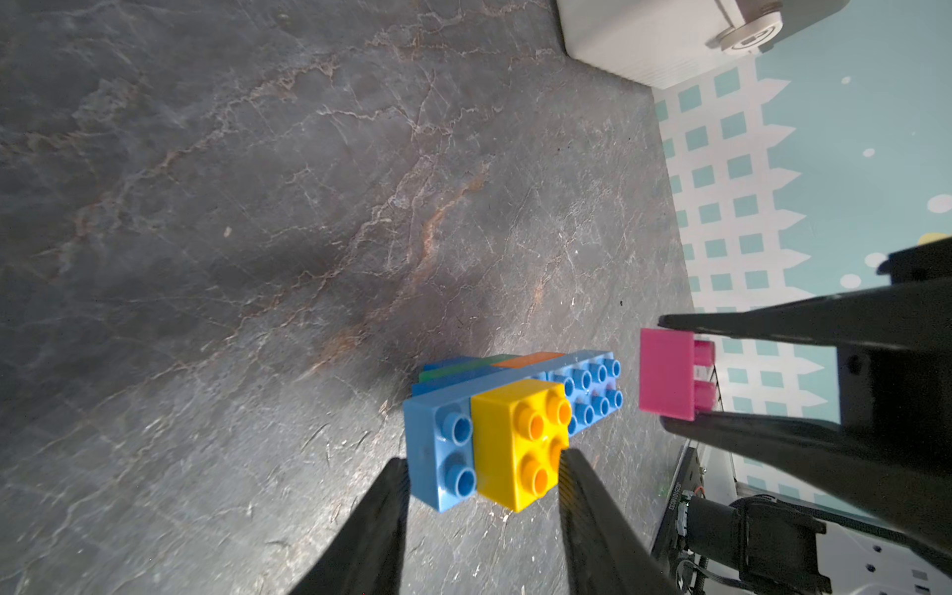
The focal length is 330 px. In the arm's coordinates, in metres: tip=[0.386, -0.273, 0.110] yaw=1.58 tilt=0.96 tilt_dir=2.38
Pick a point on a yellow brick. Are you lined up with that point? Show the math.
Yellow brick: pixel (515, 442)
Spot straight below the gripper: (444, 463)
Error right in the image ≈ 0.015 m
Error up in the image ≈ 0.006 m
Image right, in the arm's axes = (cos(yaw), sin(yaw)) = (cos(1.58), sin(1.58)) = (-0.009, 1.000)
Image up, in the arm's axes = (-sin(yaw), cos(yaw)) = (-1.000, -0.009)
Move = error right × image right + error up × image up = 0.015 × (-0.009, 1.000) + 0.006 × (-1.000, -0.009) = (-0.006, 0.015) m
New position = tip + move = (0.386, -0.273) + (-0.006, 0.015) = (0.380, -0.258) m
Distance to move = √((-0.006)² + 0.015²) = 0.016 m
Lined up (within 0.02 m)? 0.016 < 0.02, so yes
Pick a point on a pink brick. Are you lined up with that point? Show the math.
Pink brick: pixel (667, 378)
Spot straight below the gripper: (444, 463)
Error right in the image ≈ 0.076 m
Error up in the image ≈ 0.023 m
Image right, in the arm's axes = (cos(yaw), sin(yaw)) = (cos(1.58), sin(1.58)) = (-0.009, 1.000)
Image up, in the arm's axes = (-sin(yaw), cos(yaw)) = (-1.000, -0.009)
Move = error right × image right + error up × image up = 0.076 × (-0.009, 1.000) + 0.023 × (-1.000, -0.009) = (-0.024, 0.076) m
New position = tip + move = (0.386, -0.273) + (-0.024, 0.076) = (0.362, -0.197) m
Distance to move = √((-0.024)² + 0.076²) = 0.080 m
Lined up (within 0.02 m)? 0.080 ≥ 0.02, so no
